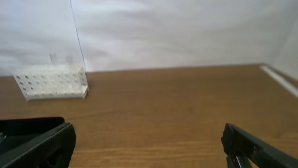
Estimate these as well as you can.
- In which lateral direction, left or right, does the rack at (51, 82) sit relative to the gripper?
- Going by the photo, left.
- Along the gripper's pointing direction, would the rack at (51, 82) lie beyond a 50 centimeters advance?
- no
